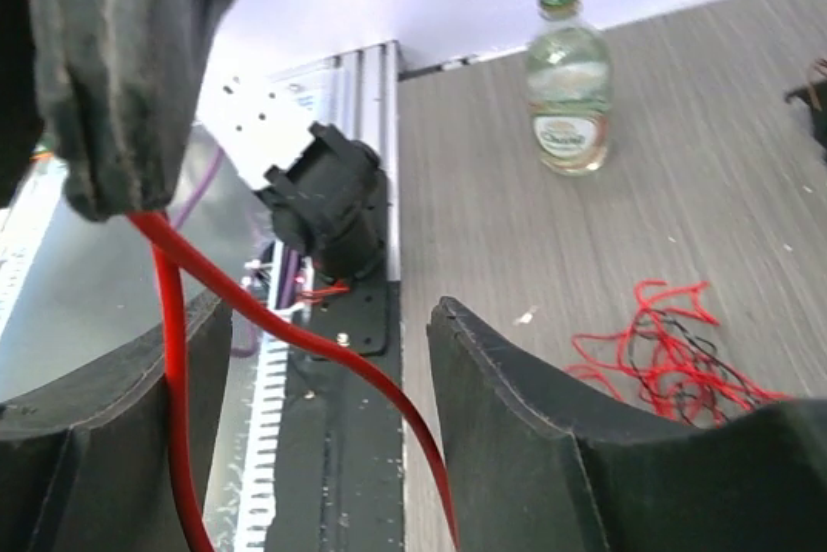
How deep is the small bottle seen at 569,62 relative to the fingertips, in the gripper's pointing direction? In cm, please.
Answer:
29.9 cm
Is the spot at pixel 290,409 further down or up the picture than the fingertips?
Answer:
down
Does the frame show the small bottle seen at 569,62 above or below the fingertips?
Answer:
above
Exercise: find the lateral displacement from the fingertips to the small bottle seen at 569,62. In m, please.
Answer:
right: 0.171 m
